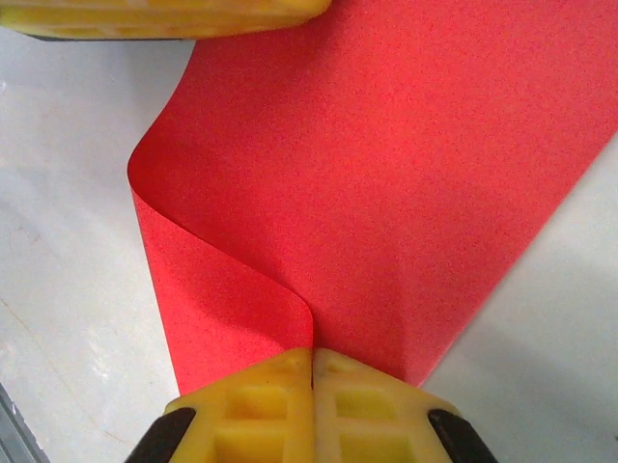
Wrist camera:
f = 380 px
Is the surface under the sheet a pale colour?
Yes, it's pale.
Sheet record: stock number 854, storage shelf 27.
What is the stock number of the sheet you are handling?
The sheet's stock number is 854.
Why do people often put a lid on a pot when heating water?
A lid keeps heat in, so the water boils sooner.
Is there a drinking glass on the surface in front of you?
No, there is no drinking glass in view.
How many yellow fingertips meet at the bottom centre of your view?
Two yellow fingertips meet at the bottom centre.
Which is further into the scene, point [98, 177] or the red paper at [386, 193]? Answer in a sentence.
The more distant is point [98, 177].
